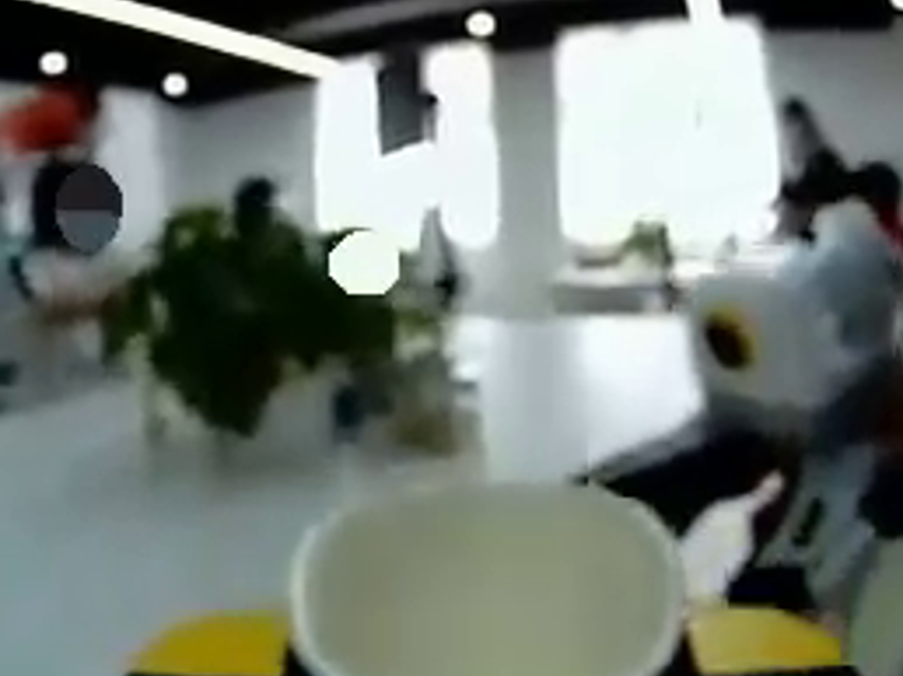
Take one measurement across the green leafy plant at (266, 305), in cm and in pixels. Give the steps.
Physical size ≈ 23.8 cm
Opposite edges: (190, 408), (316, 239)
Size in pixels = √((316 - 190)² + (408 - 239)²) = 211 px
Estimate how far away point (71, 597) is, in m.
0.488
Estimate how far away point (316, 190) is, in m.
6.080
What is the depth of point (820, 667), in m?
0.077
